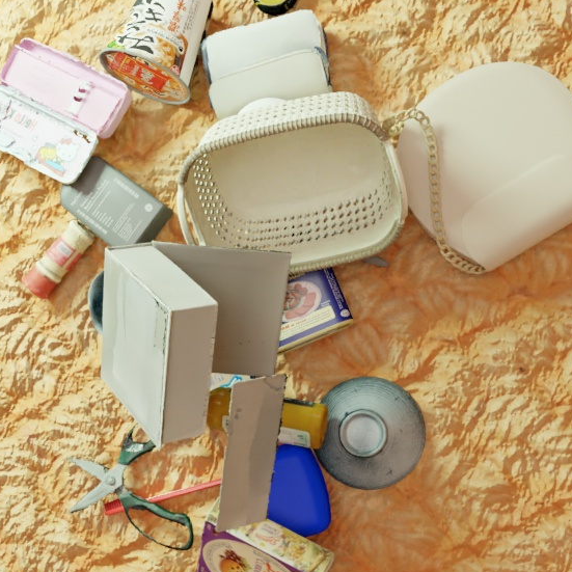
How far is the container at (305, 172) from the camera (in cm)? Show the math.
Edges: (177, 188), (405, 188)
Real size ≈ 25.8 cm
Apparent size = 405 − 177 = 228 px
Focal length ≈ 950 px
Depth = focal length × real size / apparent size = 950 × 25.8 / 228 = 107.5 cm
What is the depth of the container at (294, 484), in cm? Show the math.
Edges: (299, 446), (299, 534)
Real size ≈ 10.5 cm
Apparent size = 534 − 446 = 88 px
Depth = focal length × real size / apparent size = 950 × 10.5 / 88 = 113.4 cm
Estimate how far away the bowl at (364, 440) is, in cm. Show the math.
Edges: (368, 376), (368, 489)
Real size ≈ 13.3 cm
Apparent size = 489 − 376 = 113 px
Depth = focal length × real size / apparent size = 950 × 13.3 / 113 = 111.8 cm
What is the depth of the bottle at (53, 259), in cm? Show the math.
Edges: (85, 227), (31, 292)
Real size ≈ 11.1 cm
Apparent size = √((85 − 31)² + (292 − 227)²) = 85 px
Depth = focal length × real size / apparent size = 950 × 11.1 / 85 = 124.1 cm
